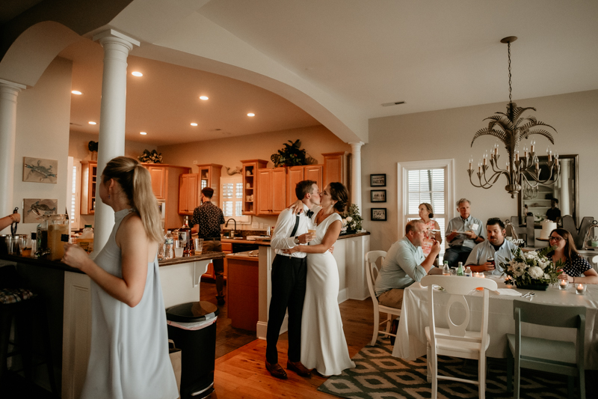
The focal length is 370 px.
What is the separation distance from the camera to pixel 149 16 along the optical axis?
2.49m

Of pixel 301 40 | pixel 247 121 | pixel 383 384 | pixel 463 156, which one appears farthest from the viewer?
pixel 247 121

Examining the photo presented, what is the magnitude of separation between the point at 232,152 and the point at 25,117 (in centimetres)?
505

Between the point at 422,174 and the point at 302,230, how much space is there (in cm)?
390

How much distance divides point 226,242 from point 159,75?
11.4ft

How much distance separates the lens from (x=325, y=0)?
3.05 meters

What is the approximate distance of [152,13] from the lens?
2.48m

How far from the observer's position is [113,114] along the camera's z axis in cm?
254

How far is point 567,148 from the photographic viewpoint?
17.3 ft

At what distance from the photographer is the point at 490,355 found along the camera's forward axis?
2.79 metres

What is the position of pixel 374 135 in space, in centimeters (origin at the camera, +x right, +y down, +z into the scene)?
(135, -113, 662)

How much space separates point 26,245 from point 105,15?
213 centimetres

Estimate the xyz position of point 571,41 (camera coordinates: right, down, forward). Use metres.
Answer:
(2.73, -1.58, 3.72)

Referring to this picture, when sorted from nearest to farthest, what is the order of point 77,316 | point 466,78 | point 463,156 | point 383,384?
point 77,316, point 383,384, point 466,78, point 463,156

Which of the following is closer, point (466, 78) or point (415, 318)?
point (415, 318)

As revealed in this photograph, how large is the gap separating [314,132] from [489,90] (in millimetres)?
3282

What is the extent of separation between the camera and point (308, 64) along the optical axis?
172 inches

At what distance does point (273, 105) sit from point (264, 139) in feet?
7.09

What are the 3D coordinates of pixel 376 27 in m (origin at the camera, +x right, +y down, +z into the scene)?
(0.73, -1.61, 3.48)

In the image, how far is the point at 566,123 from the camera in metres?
5.29

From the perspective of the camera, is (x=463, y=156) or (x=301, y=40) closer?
(x=301, y=40)

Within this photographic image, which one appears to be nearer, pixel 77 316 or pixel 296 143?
pixel 77 316

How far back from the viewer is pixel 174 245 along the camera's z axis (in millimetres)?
2863
